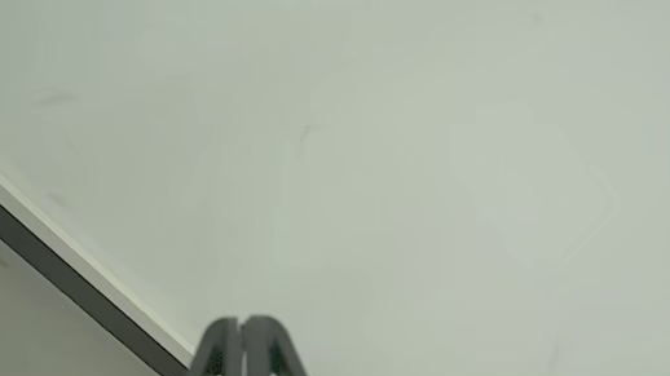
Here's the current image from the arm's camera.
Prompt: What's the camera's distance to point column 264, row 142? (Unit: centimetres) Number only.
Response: 69.4

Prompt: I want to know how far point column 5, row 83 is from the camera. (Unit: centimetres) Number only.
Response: 65.2

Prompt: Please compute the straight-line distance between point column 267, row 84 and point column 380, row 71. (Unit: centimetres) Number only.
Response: 11.4

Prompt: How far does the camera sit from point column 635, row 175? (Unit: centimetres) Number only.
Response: 72.5

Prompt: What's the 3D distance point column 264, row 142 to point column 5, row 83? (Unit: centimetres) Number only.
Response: 28.4

